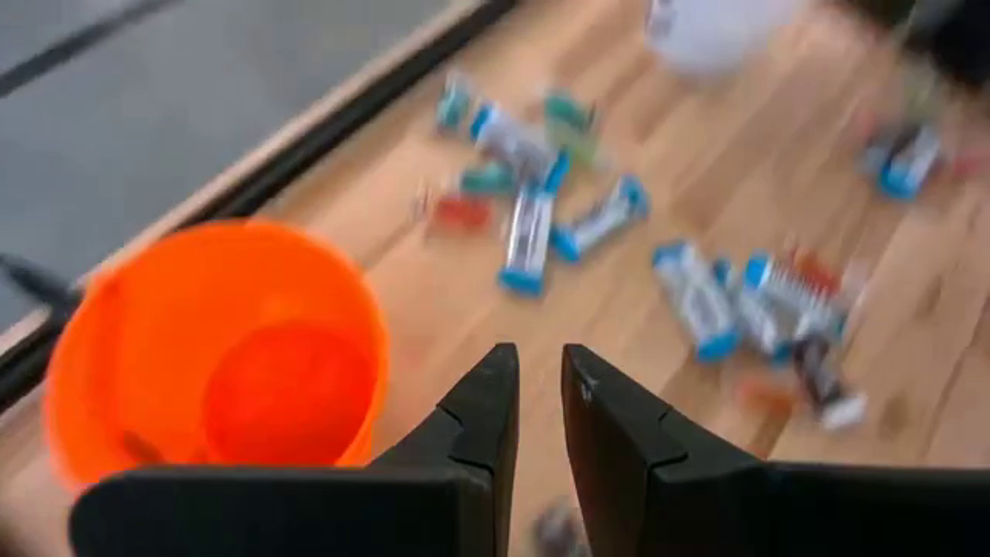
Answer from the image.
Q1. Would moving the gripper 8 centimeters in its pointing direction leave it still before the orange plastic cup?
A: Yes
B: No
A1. A

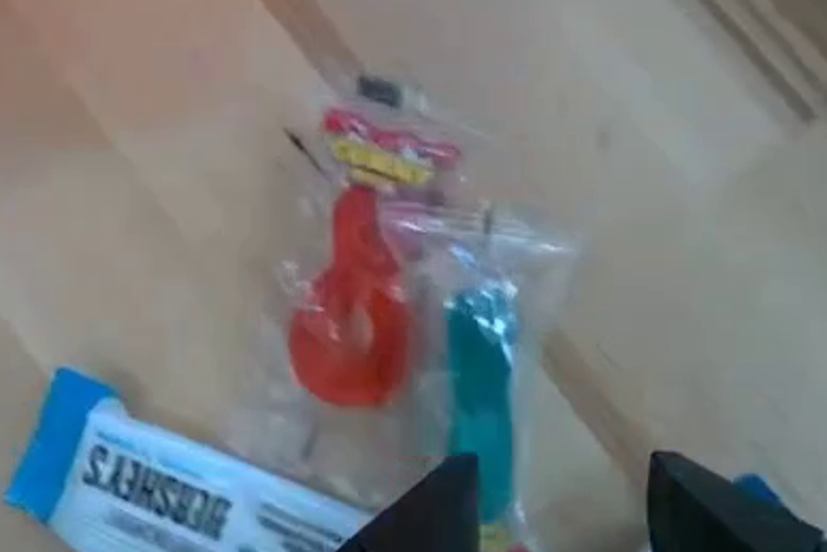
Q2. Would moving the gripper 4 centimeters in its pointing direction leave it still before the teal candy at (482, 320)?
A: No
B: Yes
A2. A

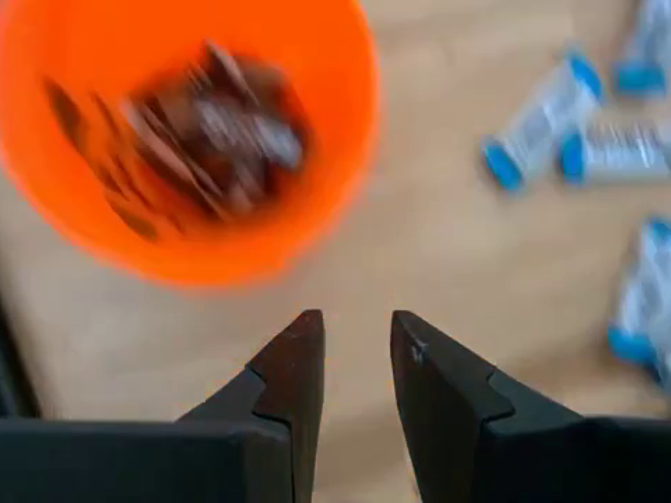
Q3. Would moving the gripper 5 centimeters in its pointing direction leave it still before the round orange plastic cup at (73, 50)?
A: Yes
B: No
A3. A

